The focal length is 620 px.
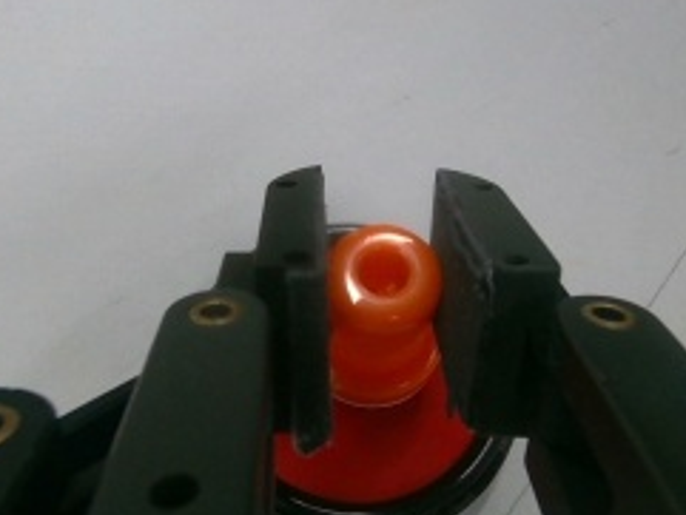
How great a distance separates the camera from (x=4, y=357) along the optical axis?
0.131m

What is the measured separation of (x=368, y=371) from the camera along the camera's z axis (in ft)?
0.330

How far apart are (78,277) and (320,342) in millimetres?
87

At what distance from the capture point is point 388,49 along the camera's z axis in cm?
19.3

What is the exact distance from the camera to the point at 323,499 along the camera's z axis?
11.0 cm

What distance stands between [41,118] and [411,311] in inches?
4.92

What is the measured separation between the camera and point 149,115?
0.560ft

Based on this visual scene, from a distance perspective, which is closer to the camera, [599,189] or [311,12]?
[599,189]

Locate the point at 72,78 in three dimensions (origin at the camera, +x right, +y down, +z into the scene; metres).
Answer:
(-0.076, -0.051, 0.175)

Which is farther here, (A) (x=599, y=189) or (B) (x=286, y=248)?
(A) (x=599, y=189)

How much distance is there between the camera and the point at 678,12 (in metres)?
0.216

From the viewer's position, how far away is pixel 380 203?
0.162 meters

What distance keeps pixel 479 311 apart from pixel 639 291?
0.093 m

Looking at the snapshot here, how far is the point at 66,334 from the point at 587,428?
0.112m

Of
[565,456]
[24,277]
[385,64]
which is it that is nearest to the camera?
[565,456]

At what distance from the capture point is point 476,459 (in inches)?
4.58

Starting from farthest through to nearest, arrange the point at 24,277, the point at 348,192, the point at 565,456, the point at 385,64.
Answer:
the point at 385,64 → the point at 348,192 → the point at 24,277 → the point at 565,456

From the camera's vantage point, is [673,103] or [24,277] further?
[673,103]

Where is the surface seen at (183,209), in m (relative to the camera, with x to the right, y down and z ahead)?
(-0.040, -0.012, 0.155)

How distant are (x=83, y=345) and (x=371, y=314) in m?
0.073

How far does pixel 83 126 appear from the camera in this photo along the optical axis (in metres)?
0.167

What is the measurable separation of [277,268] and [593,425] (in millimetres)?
40

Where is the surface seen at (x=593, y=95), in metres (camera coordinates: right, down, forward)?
(0.076, -0.049, 0.190)
